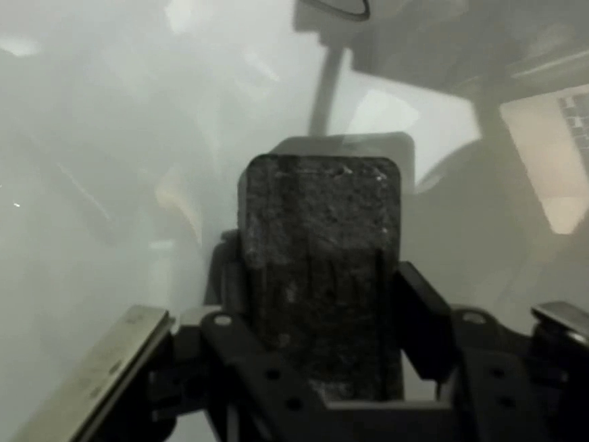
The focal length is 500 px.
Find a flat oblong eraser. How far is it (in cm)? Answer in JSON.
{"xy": [322, 203], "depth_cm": 16.4}
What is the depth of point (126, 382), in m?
0.10
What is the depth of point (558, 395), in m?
0.12
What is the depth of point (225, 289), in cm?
14.4
